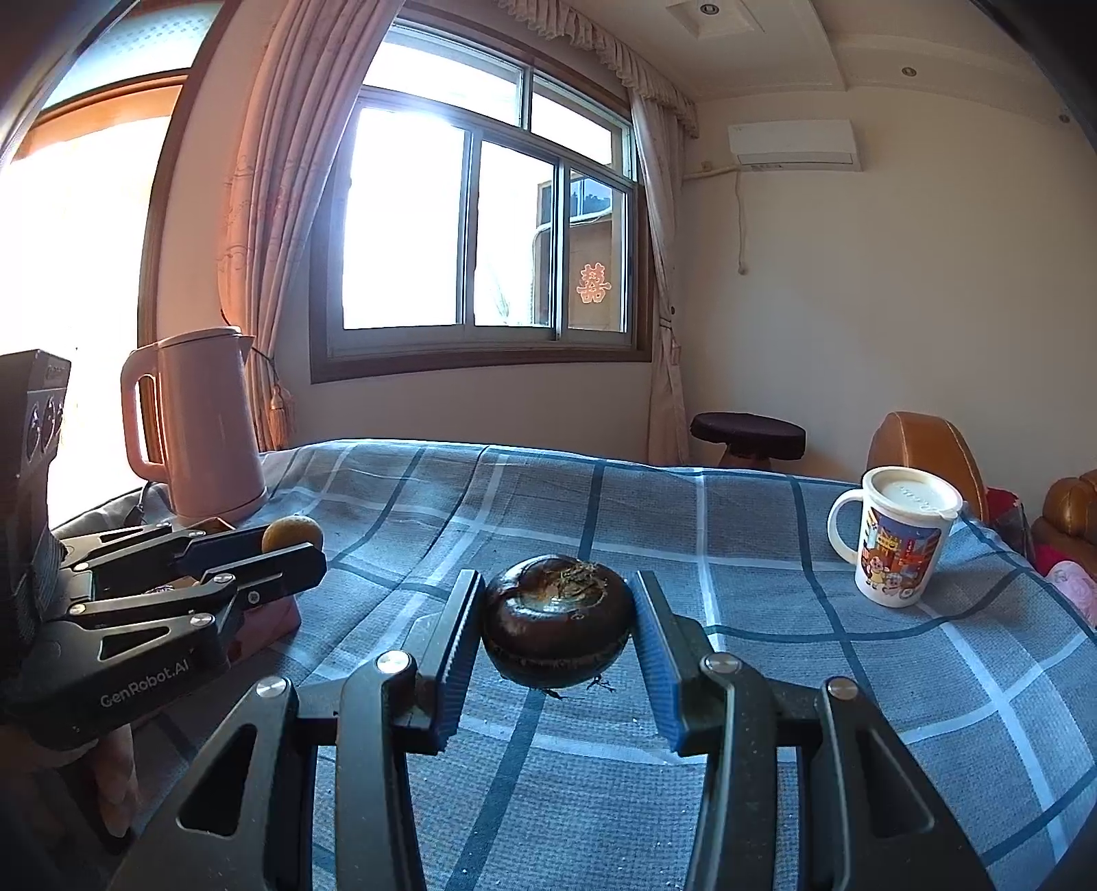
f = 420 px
Tell me if the dark brown fruit at pixel 557,617 would slide into a 9 cm opening without touching the sides. Return JSON.
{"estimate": true}
The blue checked cloth — depth (cm)? Return JSON.
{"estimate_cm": 14.7}
So which is further, the dark brown fruit at pixel 557,617 or the white mug? Return JSON.
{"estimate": "white mug"}
